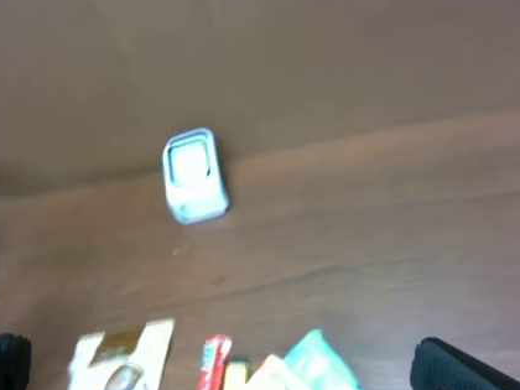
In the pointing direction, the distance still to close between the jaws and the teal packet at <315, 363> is 0.198 metres.
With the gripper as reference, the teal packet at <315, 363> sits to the right.
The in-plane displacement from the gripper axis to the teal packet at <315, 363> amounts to 0.083 metres right and 0.204 metres down.
